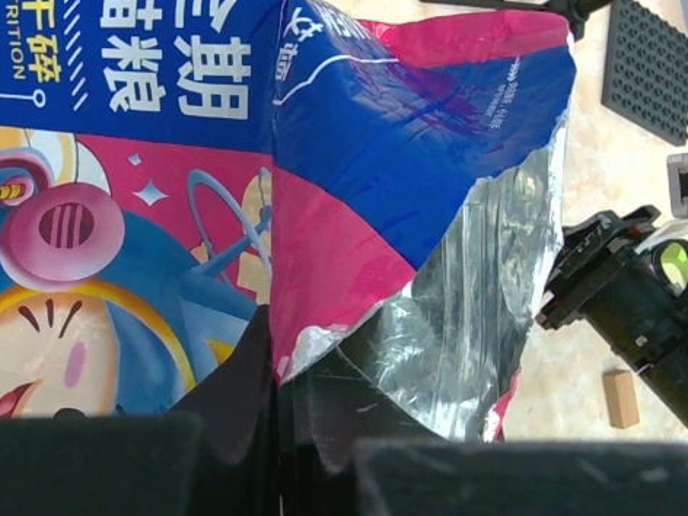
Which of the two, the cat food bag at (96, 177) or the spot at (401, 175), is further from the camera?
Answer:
The cat food bag at (96, 177)
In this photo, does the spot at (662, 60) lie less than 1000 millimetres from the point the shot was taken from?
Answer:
Yep
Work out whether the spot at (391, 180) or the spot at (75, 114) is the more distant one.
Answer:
The spot at (75, 114)
